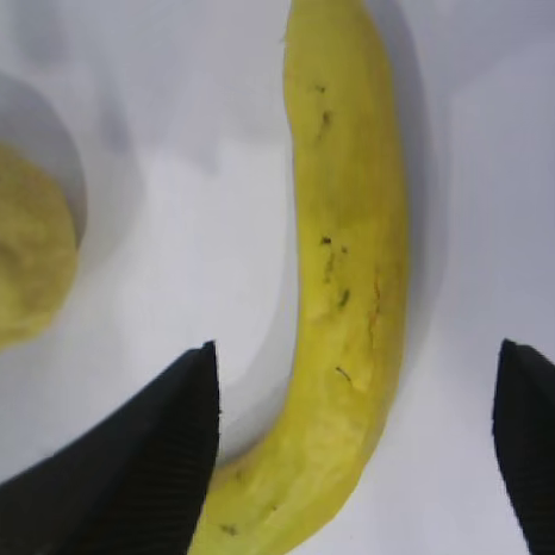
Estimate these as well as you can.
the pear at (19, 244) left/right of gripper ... left
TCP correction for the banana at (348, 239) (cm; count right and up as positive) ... (-0.1, 1.0)
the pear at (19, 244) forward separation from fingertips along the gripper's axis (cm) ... 6.0
